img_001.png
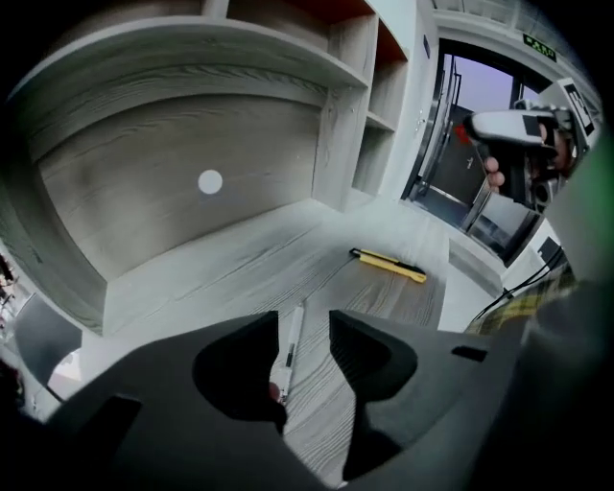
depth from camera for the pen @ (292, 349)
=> 16.6 centimeters.
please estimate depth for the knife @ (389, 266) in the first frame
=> 25.7 centimeters.
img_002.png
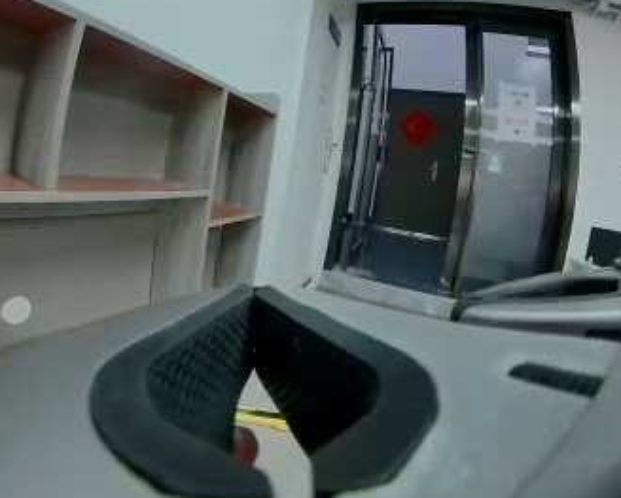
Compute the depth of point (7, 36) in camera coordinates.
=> 16.1 centimeters.
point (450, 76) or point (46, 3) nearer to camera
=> Point (46, 3).
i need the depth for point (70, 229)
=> 38.2 centimeters.
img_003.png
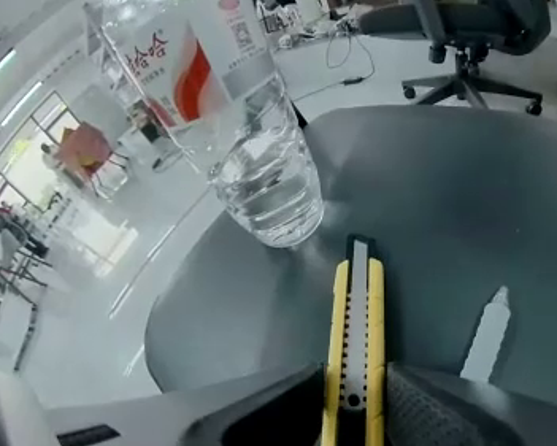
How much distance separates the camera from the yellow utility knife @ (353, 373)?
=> 9.8 centimeters.
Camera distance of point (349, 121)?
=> 28.0 centimeters.
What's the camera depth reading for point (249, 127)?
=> 12.3 centimeters.
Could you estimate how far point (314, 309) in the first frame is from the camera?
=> 20.9 centimeters.
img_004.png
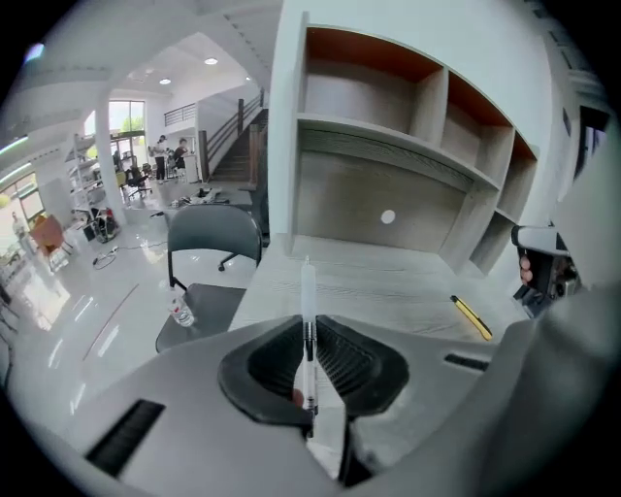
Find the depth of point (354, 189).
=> 41.8 centimeters.
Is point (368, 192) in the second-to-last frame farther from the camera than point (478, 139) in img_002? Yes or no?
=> No.
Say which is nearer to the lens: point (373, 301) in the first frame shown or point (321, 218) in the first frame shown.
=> Point (373, 301) in the first frame shown.
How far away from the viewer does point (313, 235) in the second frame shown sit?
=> 212.3 centimeters.
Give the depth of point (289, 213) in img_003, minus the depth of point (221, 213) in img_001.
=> -15.1 centimeters.
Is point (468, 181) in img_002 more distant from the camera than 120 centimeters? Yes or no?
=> Yes.
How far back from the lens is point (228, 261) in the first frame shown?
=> 26.9 centimeters.
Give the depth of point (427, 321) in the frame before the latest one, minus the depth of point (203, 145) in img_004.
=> -239.7 centimeters.
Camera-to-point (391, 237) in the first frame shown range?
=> 35.3 centimeters.
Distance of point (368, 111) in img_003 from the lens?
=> 27.7 centimeters.
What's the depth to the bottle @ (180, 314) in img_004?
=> 40.6 centimeters.
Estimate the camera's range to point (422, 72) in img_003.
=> 98.8 centimeters.
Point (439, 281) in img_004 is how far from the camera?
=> 39.0 centimeters.
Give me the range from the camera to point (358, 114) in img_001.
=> 25.7 centimeters.
